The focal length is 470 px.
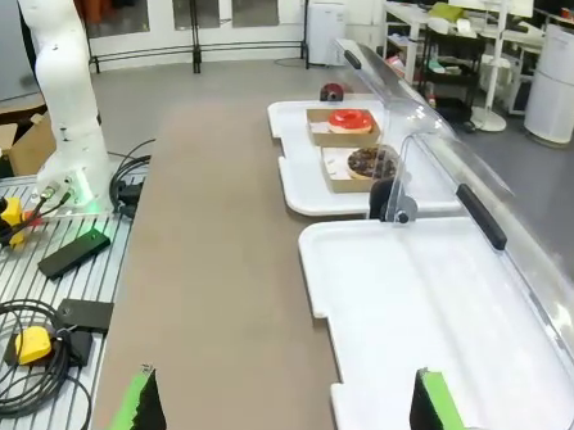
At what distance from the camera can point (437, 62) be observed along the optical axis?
2960mm

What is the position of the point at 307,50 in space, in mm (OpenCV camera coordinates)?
(191, -1463, 3986)

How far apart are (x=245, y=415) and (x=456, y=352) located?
25.9 centimetres

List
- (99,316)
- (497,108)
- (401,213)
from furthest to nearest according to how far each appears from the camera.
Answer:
1. (497,108)
2. (99,316)
3. (401,213)

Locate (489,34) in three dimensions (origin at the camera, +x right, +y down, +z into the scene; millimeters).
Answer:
(1380, -1250, 2822)

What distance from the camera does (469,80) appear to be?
2979mm

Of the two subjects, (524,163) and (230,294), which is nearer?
(230,294)

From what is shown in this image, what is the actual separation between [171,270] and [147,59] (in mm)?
3843

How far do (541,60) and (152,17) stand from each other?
316.2 centimetres

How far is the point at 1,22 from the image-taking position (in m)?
3.24

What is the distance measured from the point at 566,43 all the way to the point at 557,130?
65.3 centimetres

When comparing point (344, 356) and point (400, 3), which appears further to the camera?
point (400, 3)

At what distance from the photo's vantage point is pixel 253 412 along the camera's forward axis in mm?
462

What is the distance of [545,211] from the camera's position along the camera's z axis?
2.33 meters

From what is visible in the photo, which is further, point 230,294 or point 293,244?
point 293,244

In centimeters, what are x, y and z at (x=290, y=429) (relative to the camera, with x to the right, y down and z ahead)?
(0.6, 22.0, 44.6)

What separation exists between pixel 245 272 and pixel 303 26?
3755mm

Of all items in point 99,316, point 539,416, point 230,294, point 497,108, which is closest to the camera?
point 539,416

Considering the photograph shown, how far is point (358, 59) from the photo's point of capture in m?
0.81

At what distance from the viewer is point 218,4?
378.7 centimetres

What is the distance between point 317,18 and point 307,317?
369.8 centimetres

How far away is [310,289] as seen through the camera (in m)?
0.59

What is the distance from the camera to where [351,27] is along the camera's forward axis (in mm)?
4029
